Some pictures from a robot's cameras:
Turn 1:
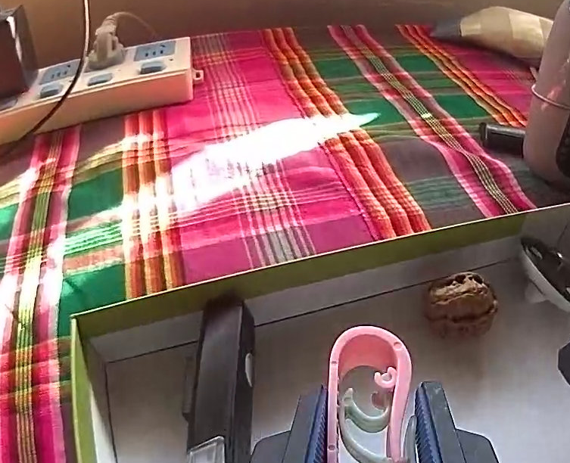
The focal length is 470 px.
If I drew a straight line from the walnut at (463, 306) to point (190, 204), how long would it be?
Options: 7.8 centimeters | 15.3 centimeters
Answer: 15.3 centimeters
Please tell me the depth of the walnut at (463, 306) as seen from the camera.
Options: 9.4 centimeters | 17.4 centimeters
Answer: 17.4 centimeters
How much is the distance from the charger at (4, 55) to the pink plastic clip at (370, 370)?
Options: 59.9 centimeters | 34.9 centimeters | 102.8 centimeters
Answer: 34.9 centimeters
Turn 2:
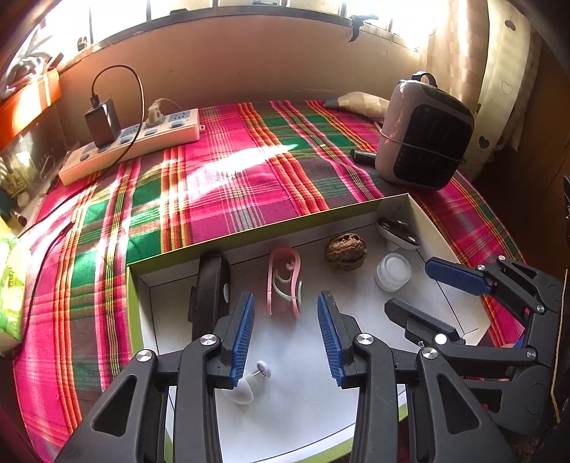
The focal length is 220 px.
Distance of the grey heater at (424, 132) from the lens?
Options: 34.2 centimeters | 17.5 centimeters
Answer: 17.5 centimeters
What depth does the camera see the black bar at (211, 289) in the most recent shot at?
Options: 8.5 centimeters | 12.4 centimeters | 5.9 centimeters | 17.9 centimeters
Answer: 12.4 centimeters
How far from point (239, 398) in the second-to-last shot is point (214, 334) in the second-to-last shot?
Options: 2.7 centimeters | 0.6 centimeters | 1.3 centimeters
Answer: 2.7 centimeters
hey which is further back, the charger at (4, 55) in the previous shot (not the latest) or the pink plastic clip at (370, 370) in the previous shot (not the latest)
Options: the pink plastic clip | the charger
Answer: the charger
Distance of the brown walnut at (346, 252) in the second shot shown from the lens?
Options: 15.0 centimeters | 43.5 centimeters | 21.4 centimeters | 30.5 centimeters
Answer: 15.0 centimeters
